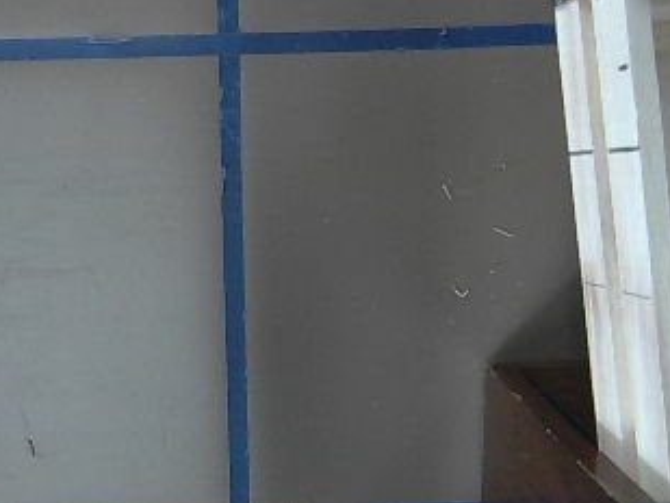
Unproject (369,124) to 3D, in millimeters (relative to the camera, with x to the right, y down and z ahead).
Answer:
(16, -59, 477)

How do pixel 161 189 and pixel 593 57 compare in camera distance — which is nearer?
pixel 593 57

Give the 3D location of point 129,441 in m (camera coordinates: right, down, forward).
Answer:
(-0.102, 0.094, 0.498)

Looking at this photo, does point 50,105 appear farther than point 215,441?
No

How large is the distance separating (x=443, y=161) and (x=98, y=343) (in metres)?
0.187

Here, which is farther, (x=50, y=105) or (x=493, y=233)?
(x=493, y=233)

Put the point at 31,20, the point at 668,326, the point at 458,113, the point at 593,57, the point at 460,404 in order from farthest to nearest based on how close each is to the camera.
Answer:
the point at 460,404 > the point at 458,113 > the point at 31,20 > the point at 593,57 > the point at 668,326

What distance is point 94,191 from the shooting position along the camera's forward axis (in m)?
0.468

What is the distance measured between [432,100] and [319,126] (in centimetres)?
5.4

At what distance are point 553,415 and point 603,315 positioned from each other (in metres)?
0.071

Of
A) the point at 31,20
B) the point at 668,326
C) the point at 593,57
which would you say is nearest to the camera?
the point at 668,326

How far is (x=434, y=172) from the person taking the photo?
486 millimetres

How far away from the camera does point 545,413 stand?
1.417ft

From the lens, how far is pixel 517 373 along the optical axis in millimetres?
488

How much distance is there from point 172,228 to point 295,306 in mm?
71

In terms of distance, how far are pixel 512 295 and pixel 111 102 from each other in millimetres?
214

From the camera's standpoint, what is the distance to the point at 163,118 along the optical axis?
46.4 centimetres

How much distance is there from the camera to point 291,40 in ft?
1.520

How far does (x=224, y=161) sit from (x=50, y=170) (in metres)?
0.081

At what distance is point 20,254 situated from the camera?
47.0cm

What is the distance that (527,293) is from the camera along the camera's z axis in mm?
506

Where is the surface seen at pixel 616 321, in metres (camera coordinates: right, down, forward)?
(0.097, 0.024, 0.362)

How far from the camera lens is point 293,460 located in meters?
0.511
